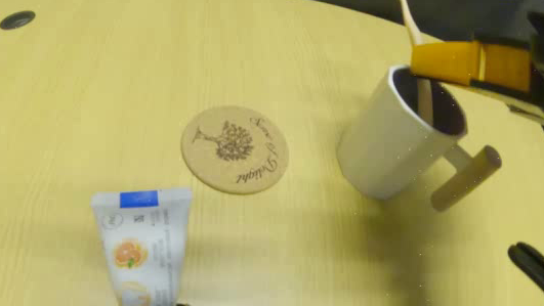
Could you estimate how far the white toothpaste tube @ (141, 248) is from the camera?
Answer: 0.109 meters.
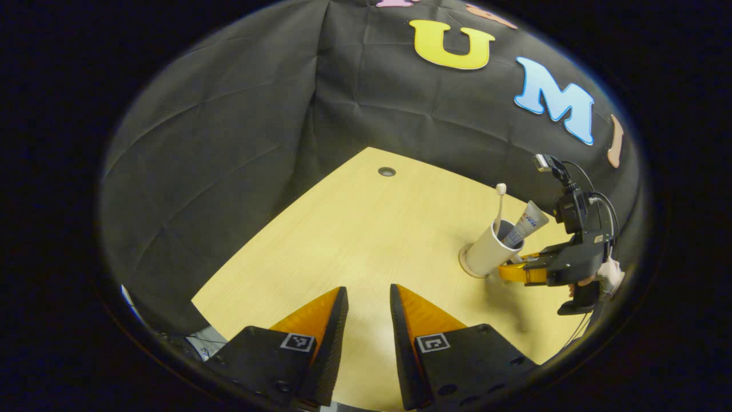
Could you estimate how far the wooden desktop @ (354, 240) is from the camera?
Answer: 0.395 meters.
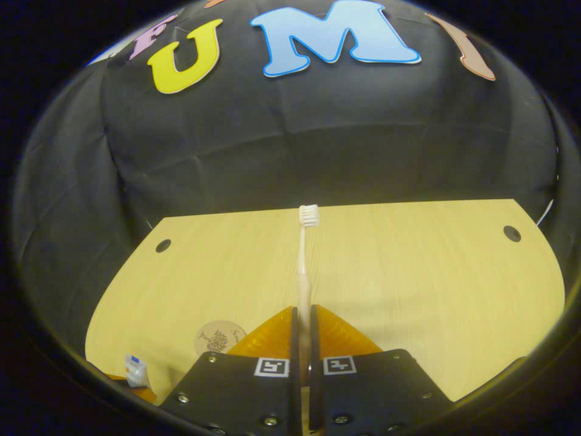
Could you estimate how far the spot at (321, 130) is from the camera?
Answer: 0.386 meters.
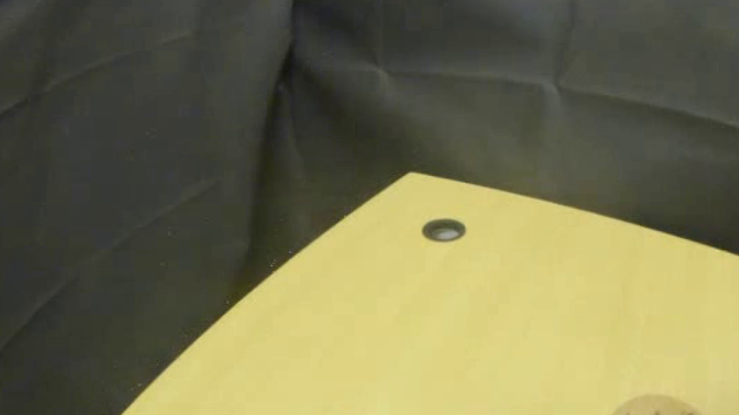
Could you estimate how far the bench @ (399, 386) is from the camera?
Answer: 0.375 meters.
